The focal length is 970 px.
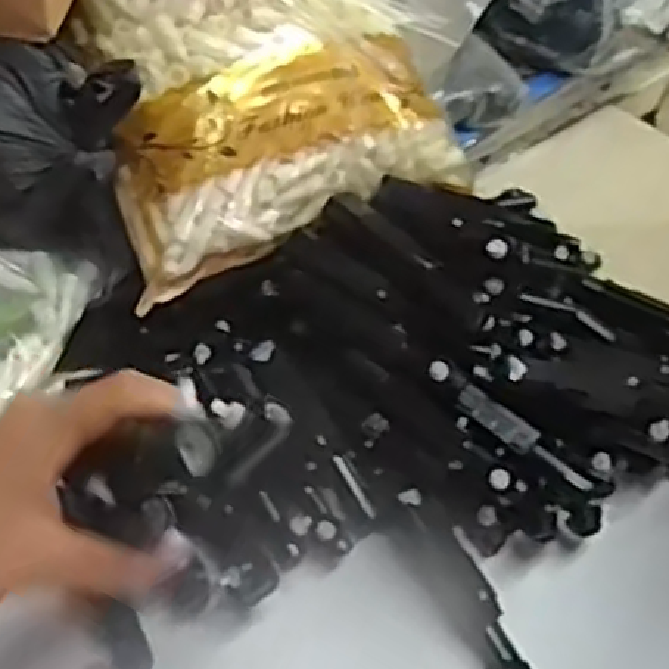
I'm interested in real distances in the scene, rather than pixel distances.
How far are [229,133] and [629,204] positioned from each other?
1.294 ft

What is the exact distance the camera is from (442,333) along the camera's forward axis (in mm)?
531

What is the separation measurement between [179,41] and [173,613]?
1.044ft

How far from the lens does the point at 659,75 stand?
95.1 cm

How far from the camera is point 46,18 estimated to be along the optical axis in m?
0.512

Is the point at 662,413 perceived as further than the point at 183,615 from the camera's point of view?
Yes

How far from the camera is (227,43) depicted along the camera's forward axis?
1.814ft

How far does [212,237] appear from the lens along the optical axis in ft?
1.824

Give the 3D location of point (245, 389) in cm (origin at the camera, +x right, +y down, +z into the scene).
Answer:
(-5.2, 3.1, 55.9)

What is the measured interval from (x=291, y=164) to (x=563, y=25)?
0.301 m

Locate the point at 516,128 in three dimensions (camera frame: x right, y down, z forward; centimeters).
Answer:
(14.4, -16.6, 78.5)

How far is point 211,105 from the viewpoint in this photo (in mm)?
541

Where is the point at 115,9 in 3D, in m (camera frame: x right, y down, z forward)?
(-0.131, -0.195, 0.562)

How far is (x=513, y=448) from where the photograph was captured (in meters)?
0.537

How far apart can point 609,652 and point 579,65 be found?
0.441 metres

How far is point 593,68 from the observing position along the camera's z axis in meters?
0.765

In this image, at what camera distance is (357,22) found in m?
0.583

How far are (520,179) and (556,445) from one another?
308 millimetres

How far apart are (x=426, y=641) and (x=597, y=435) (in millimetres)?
166
